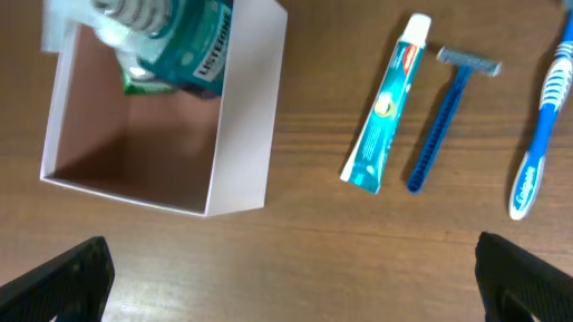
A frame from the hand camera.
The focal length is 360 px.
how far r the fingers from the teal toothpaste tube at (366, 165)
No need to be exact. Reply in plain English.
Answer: From the end effector fingertips to the teal toothpaste tube it is 8 in.
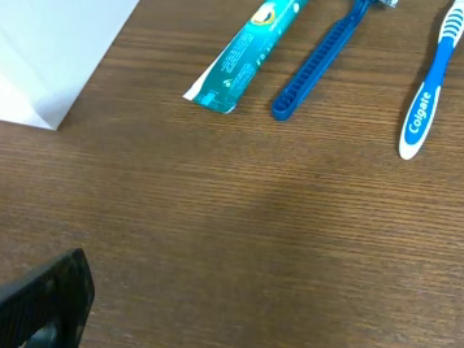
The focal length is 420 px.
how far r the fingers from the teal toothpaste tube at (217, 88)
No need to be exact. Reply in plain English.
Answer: From the end effector fingertips to the teal toothpaste tube it is 7 in.
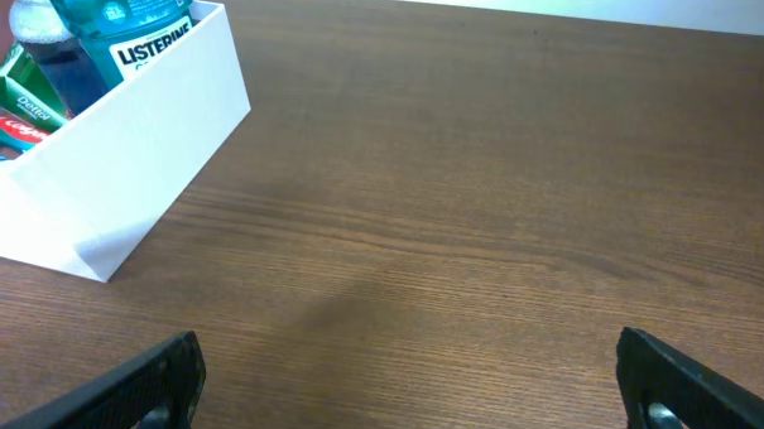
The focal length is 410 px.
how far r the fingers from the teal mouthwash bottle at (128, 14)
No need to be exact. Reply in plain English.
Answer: From the end effector fingertips to the teal mouthwash bottle at (128, 14) it is 11 in.
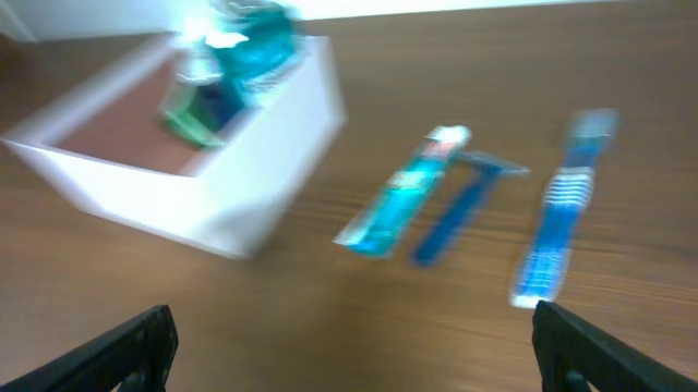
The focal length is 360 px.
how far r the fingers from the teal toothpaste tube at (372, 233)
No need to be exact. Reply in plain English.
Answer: From the end effector fingertips to the teal toothpaste tube it is 7 in.
